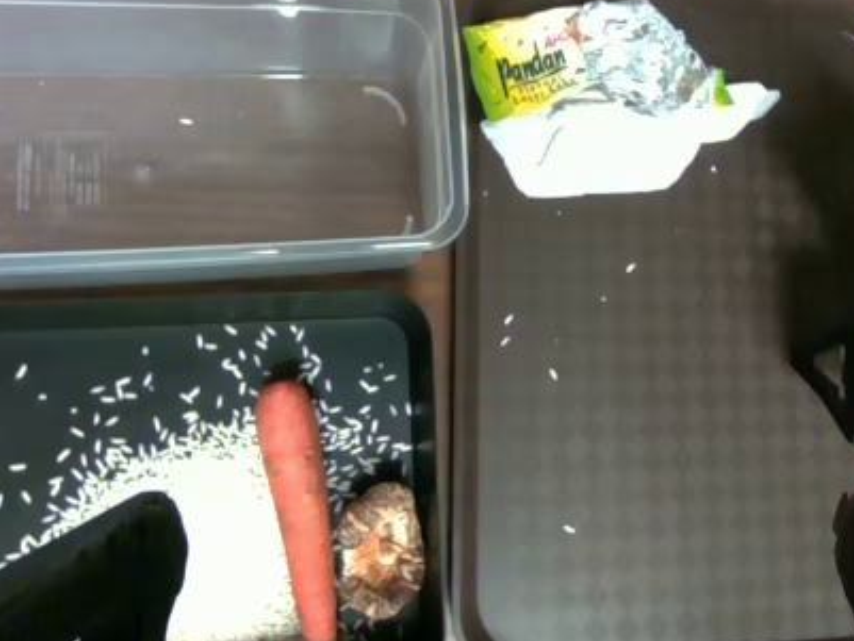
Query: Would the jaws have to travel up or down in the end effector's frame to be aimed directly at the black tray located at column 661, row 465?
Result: down
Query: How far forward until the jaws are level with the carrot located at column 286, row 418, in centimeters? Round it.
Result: 20
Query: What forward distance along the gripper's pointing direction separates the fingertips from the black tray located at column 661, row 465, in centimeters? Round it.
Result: 23
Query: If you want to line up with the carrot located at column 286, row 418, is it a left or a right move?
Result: left
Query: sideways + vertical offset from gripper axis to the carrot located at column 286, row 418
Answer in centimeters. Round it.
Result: left: 11, down: 13
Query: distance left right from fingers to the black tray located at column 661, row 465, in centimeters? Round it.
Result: right: 8
